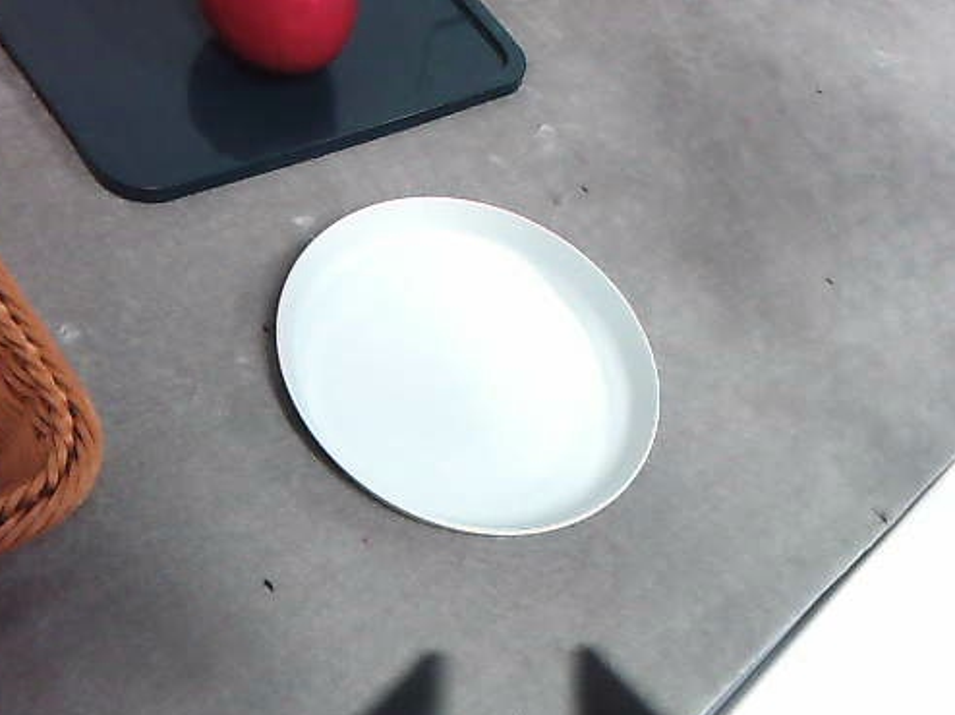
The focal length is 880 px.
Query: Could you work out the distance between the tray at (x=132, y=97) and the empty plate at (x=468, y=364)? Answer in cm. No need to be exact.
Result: 21 centimeters.
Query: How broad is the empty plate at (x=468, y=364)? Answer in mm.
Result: 188 millimeters.
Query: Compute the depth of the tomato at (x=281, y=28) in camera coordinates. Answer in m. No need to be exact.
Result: 0.43 meters.
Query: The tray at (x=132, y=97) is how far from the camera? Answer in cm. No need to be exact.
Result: 43 centimeters.
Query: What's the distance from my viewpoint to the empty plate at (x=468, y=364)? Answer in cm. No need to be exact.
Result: 43 centimeters.
